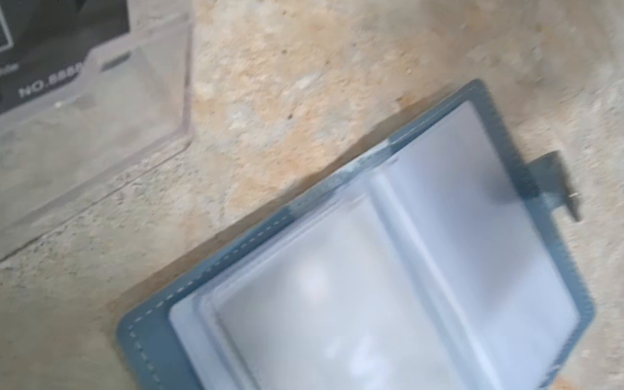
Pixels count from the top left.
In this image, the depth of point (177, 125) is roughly 14.5 cm.
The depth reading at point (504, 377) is 17.5 cm.
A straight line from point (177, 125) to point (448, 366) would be 11.0 cm long.
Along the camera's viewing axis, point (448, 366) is 16.4 cm out.
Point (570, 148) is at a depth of 22.9 cm.
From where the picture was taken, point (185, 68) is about 15.0 cm away.
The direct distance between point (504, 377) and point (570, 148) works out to 10.9 cm.
